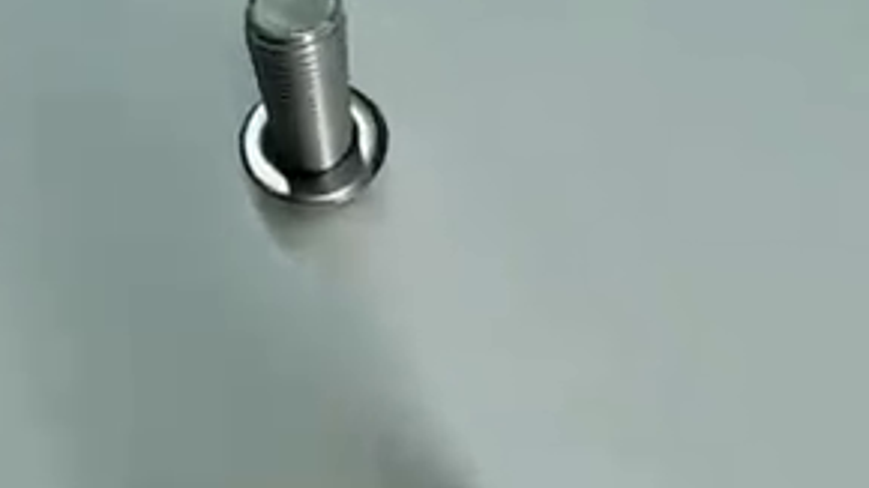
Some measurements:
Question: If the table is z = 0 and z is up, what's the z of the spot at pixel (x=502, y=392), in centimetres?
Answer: approximately 0.0 centimetres

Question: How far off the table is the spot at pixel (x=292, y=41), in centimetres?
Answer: approximately 6.6 centimetres

